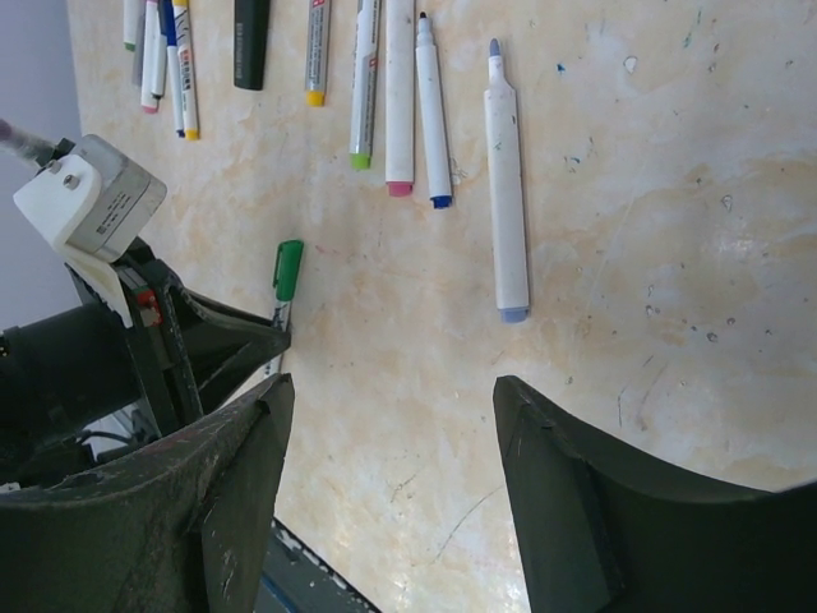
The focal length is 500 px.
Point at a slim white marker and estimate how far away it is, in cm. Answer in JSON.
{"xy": [501, 96], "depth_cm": 19.4}
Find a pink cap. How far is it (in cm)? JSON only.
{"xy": [398, 188], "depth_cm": 24.1}
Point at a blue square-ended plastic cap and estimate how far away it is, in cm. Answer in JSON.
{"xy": [512, 316], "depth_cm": 20.4}
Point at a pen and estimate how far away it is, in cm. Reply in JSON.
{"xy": [364, 86], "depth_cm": 24.8}
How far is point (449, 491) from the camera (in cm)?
25.6
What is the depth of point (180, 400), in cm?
26.8
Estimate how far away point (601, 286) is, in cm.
18.4
